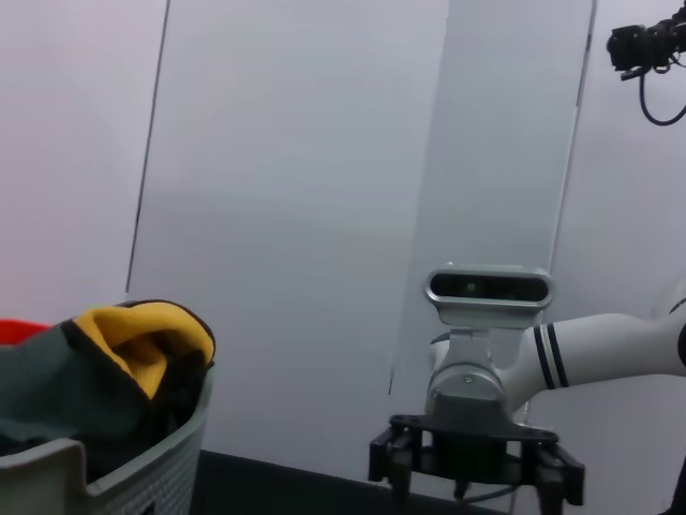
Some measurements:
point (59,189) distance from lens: 744 mm
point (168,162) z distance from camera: 929 mm
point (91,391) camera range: 473 mm
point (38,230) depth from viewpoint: 716 mm
